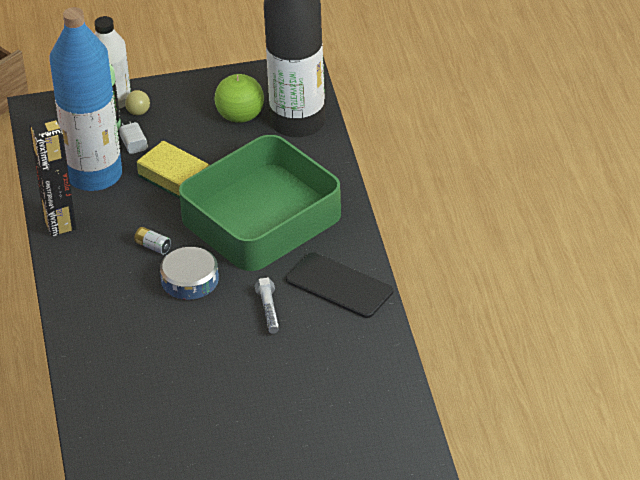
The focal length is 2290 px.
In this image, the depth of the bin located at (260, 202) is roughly 11.6 ft.
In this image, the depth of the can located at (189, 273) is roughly 11.0 ft.
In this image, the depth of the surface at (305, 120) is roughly 11.9 ft.
